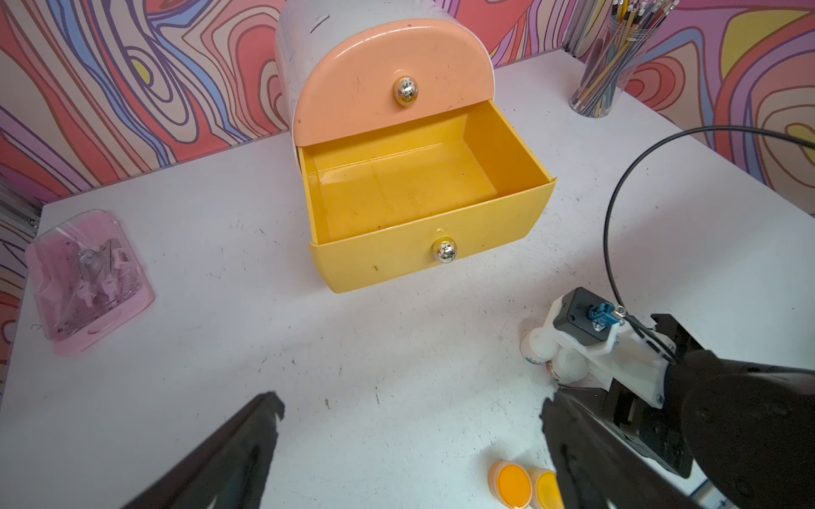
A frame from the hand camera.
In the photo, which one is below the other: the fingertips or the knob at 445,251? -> The fingertips
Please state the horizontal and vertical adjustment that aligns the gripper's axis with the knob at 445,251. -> 3.3 cm right, 3.0 cm down
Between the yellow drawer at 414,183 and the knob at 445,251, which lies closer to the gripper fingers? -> The knob
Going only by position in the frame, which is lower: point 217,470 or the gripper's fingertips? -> Point 217,470
